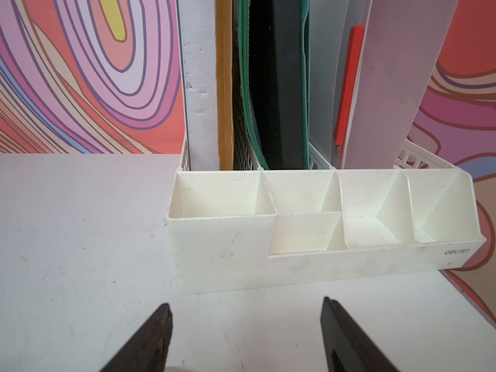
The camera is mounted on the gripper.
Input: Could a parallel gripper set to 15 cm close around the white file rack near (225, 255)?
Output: yes
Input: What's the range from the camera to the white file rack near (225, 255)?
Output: roughly 18.9 cm
